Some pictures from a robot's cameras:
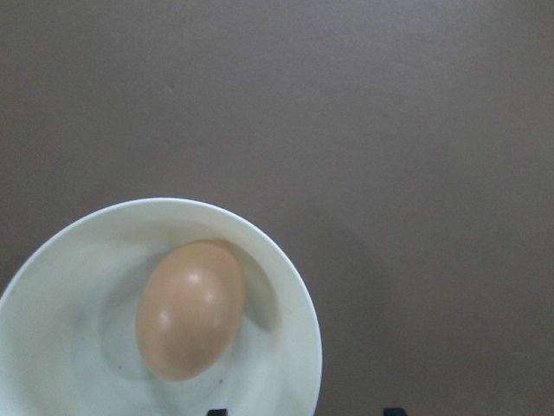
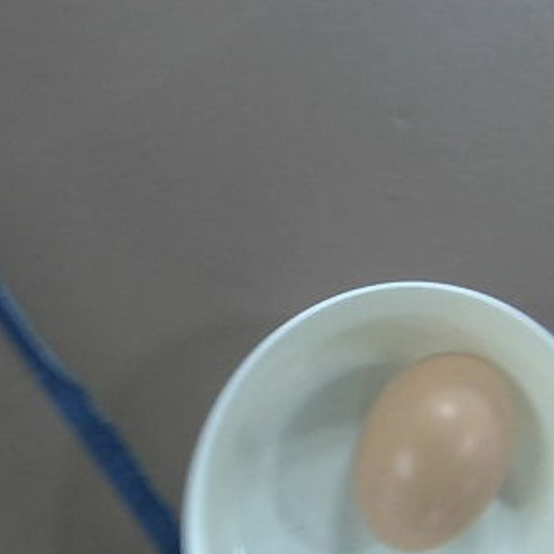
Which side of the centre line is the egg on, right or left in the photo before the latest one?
Left
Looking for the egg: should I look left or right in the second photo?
Right
